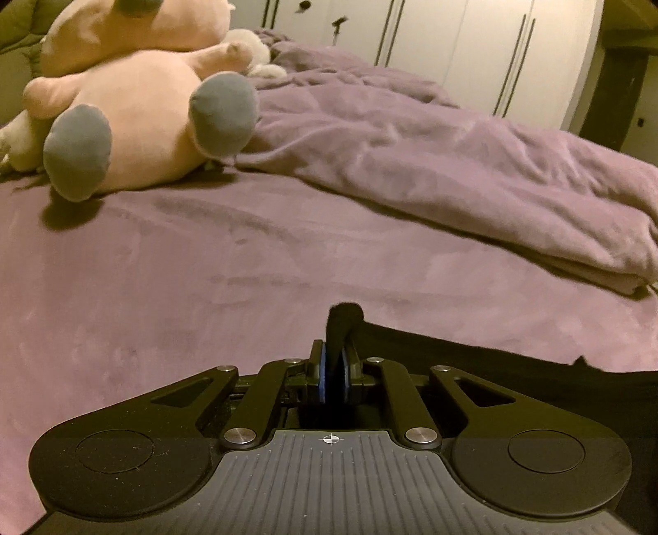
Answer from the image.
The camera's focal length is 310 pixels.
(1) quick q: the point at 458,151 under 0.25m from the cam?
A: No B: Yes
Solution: A
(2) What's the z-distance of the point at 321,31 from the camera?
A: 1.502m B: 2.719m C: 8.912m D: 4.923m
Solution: A
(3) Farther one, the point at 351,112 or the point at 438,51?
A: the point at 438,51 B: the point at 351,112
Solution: A
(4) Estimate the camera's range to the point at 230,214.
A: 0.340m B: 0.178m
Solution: A
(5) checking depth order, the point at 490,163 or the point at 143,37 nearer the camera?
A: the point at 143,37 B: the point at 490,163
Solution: A
